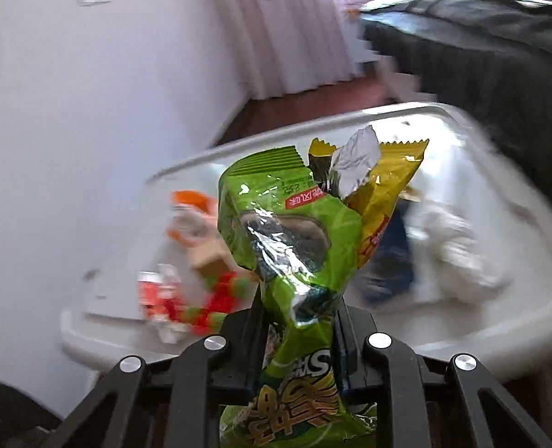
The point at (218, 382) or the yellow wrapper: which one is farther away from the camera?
The yellow wrapper
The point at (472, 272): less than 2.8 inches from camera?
No
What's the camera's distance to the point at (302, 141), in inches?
18.4 inches
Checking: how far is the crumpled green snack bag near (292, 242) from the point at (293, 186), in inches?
1.0 inches
